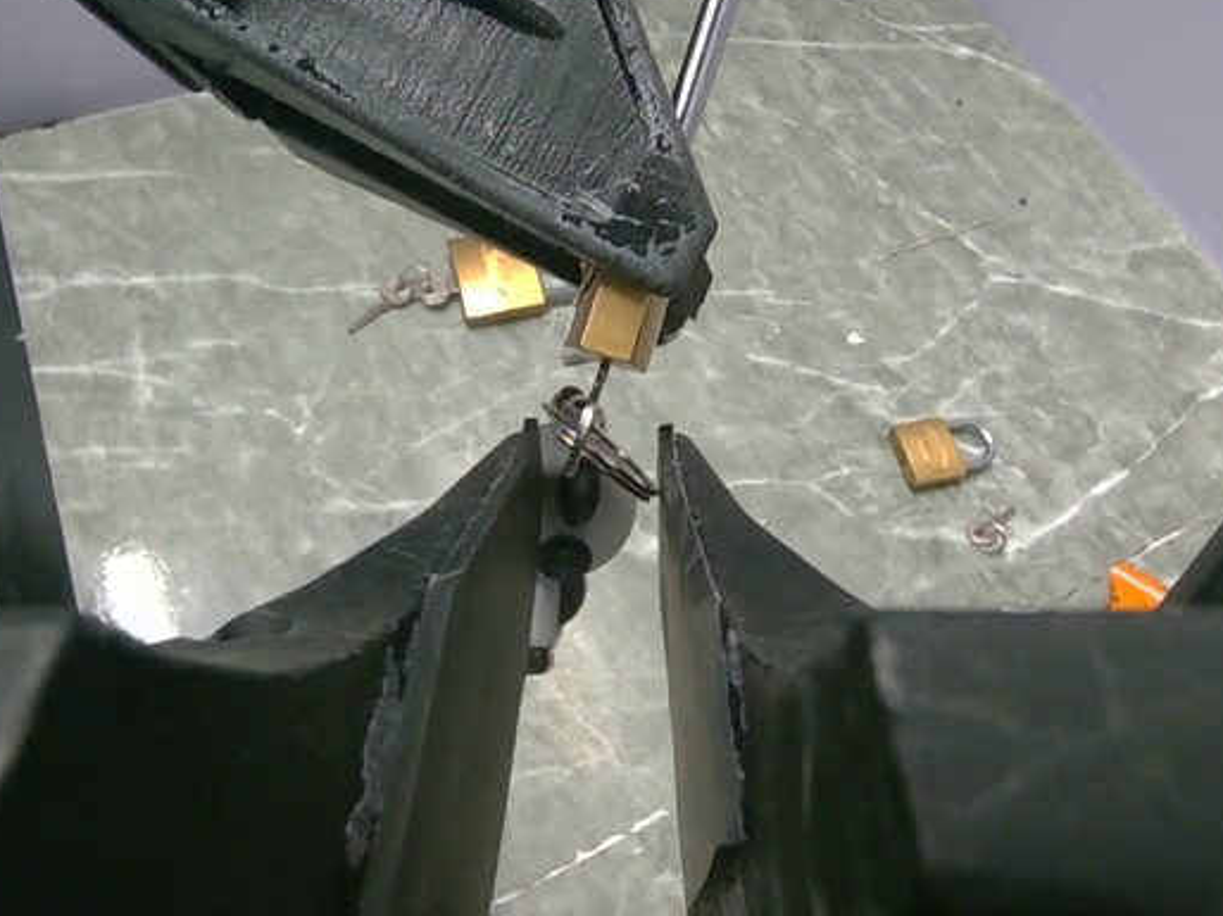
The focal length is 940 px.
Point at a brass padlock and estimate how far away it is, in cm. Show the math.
Position in the image: (926, 446)
Edge pixels: (936, 419), (952, 481)
Apparent span = √((952 − 936)² + (481 − 419)²) = 64 px
Physical span ≈ 3.5 cm
Depth = focal length × physical span / apparent span = 940 × 3.5 / 64 = 51.4 cm
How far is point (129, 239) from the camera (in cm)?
54.1
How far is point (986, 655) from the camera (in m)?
0.033
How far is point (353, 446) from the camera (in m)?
0.489
